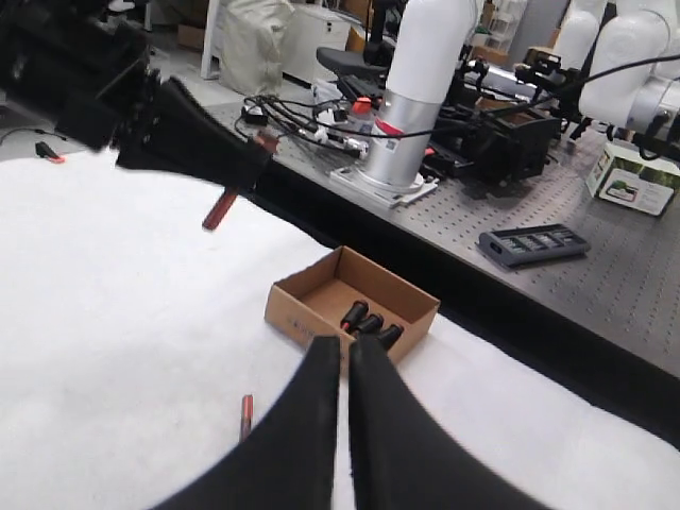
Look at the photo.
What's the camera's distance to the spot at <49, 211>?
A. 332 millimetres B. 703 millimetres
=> B
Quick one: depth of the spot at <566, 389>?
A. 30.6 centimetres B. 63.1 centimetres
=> B
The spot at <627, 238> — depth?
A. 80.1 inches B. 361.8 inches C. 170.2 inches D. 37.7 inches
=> D
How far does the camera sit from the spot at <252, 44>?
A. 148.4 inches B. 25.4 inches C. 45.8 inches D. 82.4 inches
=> A
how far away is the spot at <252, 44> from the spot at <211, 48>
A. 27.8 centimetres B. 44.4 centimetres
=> B
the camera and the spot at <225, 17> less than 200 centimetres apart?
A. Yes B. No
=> B
